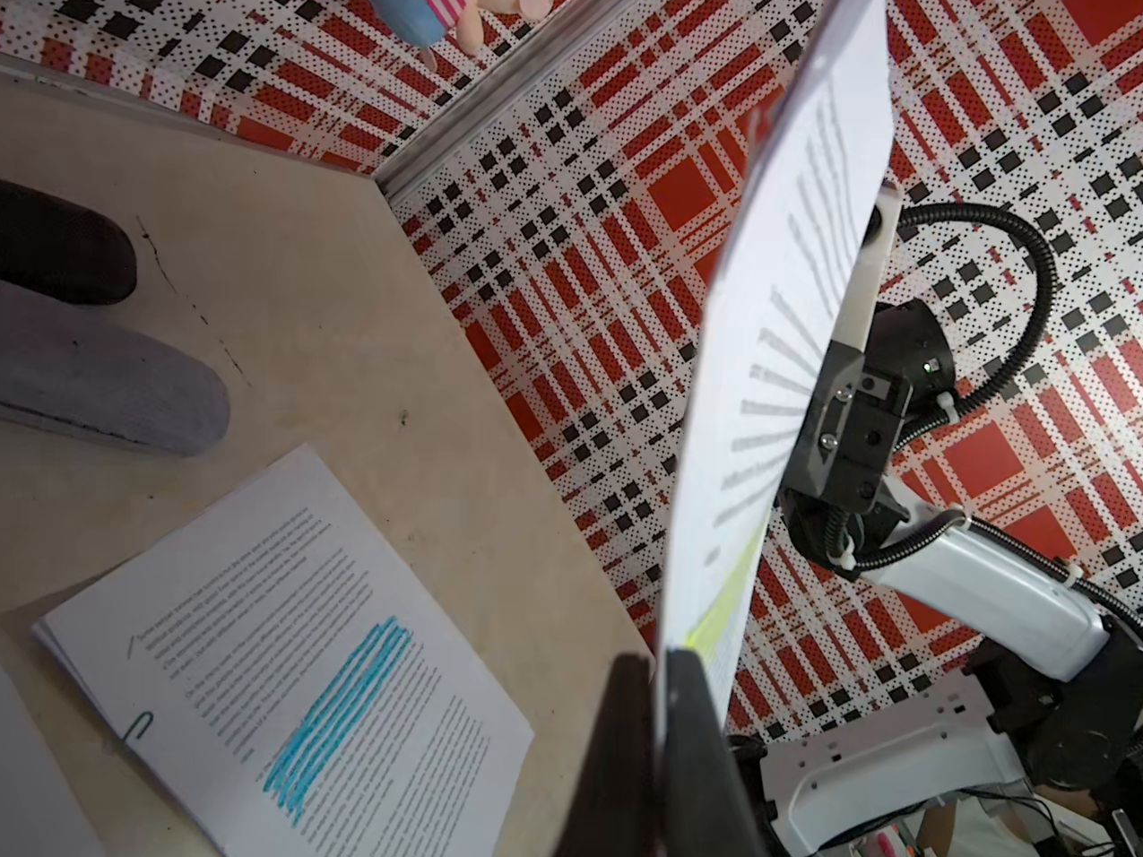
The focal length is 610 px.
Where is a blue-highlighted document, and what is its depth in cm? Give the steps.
Location: (301, 648)
Endpoints: (186, 811), (439, 607)
Span in the image = √((439 − 186)² + (811 − 607)²) = 325 px
Real span ≈ 20.8 cm
Depth = focal length × real span ÷ span in the image = 610 × 20.8 ÷ 325 = 39.0 cm
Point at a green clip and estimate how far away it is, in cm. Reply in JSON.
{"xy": [136, 728], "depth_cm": 29.8}
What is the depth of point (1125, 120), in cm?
69.2
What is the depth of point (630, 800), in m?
0.067
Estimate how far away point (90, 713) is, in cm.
28.7
